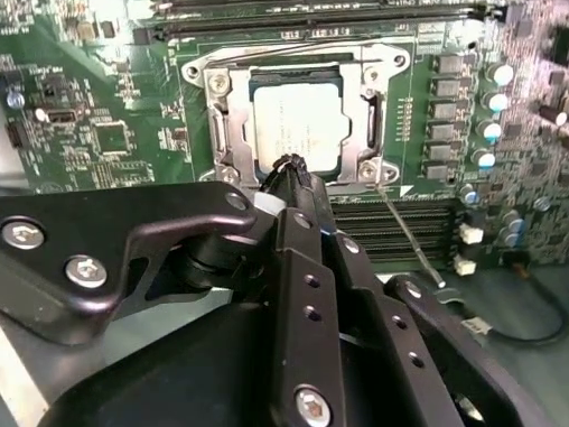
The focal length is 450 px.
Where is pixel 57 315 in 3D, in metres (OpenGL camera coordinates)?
(-0.035, -0.016, -0.067)

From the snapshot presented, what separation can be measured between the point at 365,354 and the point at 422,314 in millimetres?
28

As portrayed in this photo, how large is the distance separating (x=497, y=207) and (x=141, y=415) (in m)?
0.231

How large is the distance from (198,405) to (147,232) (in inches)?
1.50

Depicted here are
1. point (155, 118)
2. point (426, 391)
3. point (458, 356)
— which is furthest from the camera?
point (155, 118)

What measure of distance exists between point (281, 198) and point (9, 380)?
0.100 metres

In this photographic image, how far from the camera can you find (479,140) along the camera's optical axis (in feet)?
0.736

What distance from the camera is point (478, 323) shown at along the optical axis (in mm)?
228

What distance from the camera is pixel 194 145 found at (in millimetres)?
223

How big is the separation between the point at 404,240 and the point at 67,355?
0.208 meters

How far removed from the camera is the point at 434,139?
8.77 inches

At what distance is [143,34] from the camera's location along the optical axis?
0.197 m

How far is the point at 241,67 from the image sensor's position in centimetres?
20.1

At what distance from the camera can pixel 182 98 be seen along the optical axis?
0.212 metres

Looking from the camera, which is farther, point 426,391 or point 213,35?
point 213,35

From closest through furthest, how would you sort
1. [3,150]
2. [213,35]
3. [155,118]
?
[213,35] < [155,118] < [3,150]

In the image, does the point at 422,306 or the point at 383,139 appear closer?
the point at 422,306

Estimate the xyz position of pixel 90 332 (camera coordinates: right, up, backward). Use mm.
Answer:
(-32, -20, -71)

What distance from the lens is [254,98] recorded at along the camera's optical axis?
20.4 centimetres

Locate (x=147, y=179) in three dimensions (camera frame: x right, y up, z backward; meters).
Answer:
(-0.073, 0.018, -0.233)

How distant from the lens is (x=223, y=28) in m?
0.194

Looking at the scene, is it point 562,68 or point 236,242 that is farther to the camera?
point 562,68

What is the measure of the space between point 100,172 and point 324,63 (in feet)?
0.417
